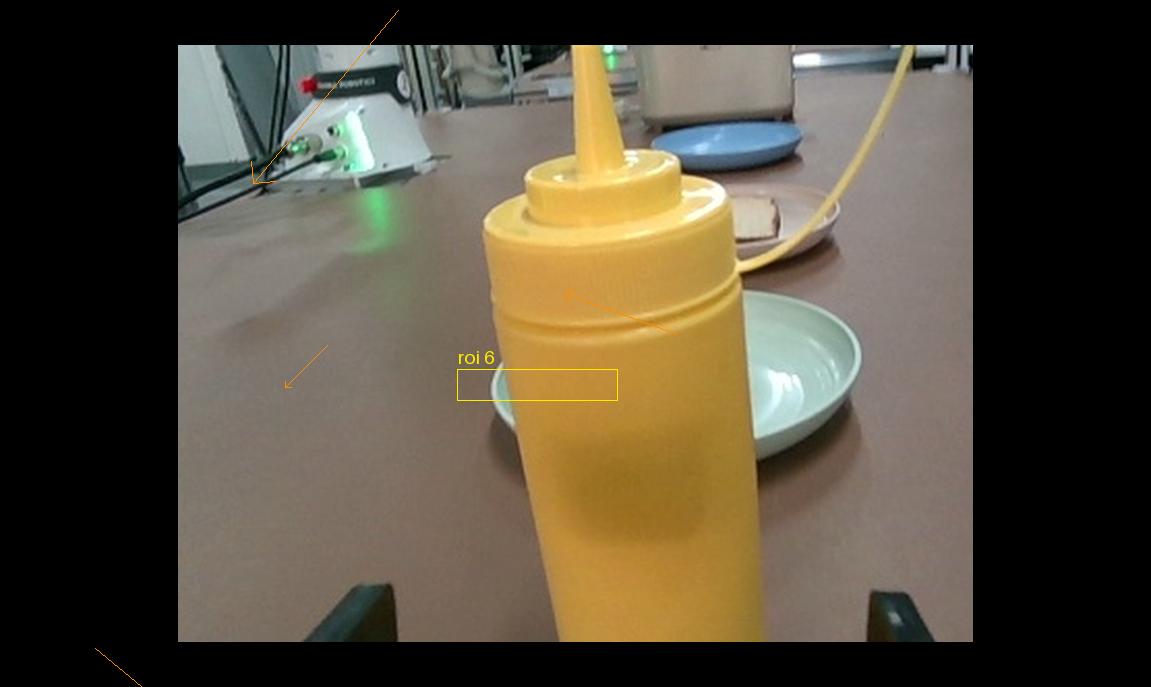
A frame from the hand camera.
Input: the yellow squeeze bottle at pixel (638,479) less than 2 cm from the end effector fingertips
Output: No
